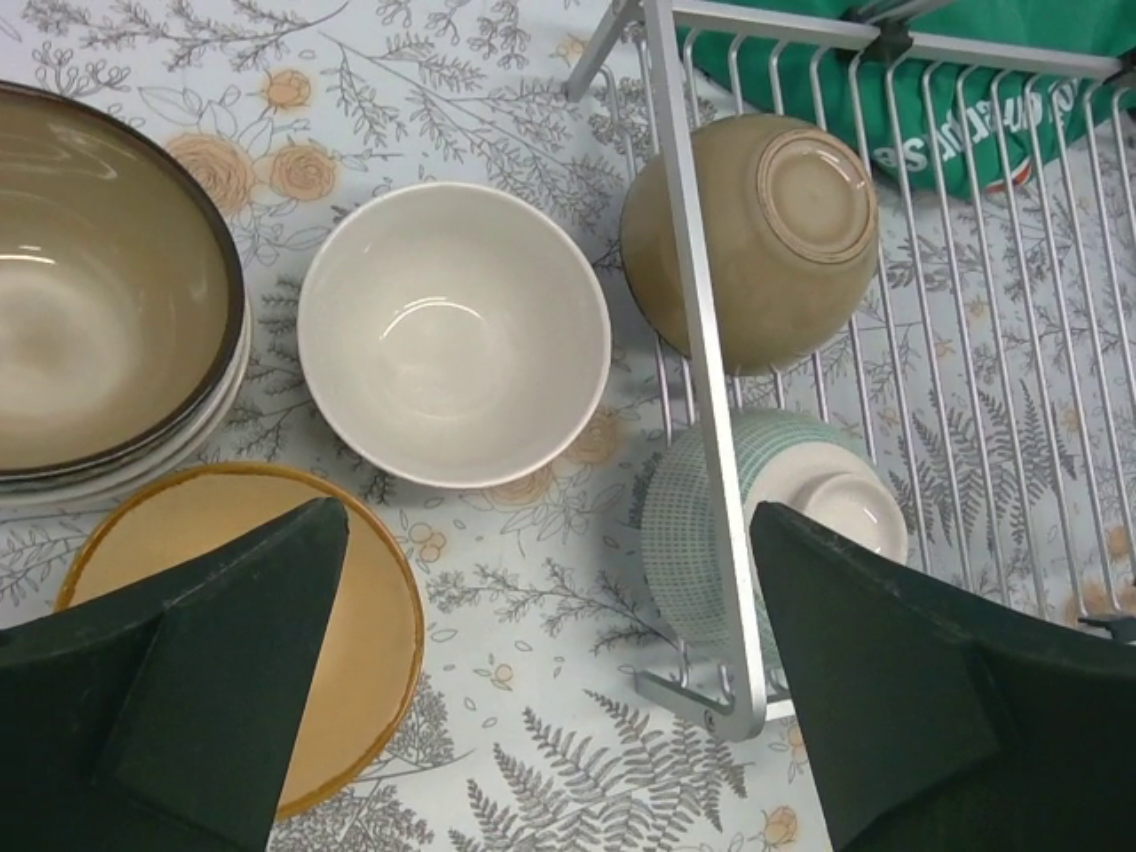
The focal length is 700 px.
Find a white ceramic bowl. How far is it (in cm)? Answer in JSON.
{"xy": [453, 331], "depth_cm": 30.8}
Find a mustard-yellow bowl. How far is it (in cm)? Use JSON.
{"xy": [377, 659], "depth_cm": 23.3}
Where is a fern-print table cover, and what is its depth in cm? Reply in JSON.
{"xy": [535, 781], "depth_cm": 30.4}
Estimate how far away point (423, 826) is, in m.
0.288
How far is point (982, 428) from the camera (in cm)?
39.9
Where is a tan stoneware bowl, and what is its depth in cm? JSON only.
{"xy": [755, 233], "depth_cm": 25.1}
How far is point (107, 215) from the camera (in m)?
0.210
